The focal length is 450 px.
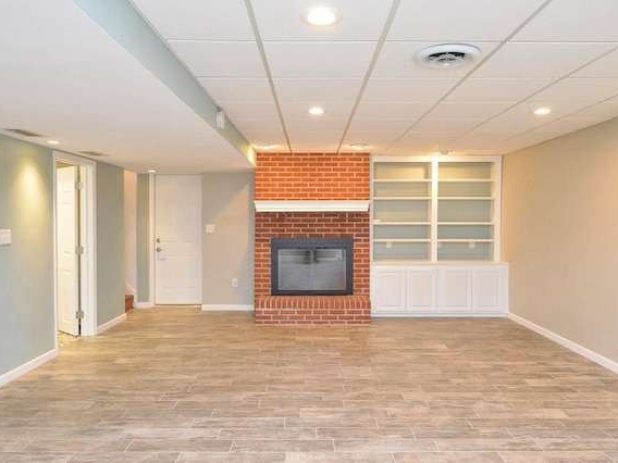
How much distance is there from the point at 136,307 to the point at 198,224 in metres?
1.60

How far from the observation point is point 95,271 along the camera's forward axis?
5.33 m

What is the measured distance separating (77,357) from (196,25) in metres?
3.73

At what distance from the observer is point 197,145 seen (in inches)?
166

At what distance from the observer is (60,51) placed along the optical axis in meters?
1.87

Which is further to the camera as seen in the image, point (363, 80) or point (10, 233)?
point (10, 233)

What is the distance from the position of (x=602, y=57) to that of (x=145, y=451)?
3451 millimetres

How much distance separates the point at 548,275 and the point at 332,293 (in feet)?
8.95

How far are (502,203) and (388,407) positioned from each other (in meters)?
4.17

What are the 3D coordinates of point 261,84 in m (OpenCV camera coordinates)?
(-0.31, -0.97, 2.96)

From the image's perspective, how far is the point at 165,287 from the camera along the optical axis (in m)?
7.12

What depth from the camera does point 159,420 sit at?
3063 mm

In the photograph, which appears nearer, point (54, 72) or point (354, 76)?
point (54, 72)

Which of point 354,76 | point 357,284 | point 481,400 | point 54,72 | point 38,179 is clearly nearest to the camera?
point 54,72

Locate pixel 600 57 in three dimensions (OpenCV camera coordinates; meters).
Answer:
(1.62, -0.97, 2.47)

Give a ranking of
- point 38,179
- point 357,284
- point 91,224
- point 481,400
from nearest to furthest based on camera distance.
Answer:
point 481,400
point 38,179
point 91,224
point 357,284

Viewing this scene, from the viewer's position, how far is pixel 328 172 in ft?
20.0

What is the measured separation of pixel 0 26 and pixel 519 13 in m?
2.07

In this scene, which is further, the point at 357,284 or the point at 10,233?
the point at 357,284

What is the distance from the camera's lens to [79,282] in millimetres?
5273

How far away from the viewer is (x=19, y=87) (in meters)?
2.39

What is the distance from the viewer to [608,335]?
13.3ft

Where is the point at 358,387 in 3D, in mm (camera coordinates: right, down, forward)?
(403, 1269, 3632)
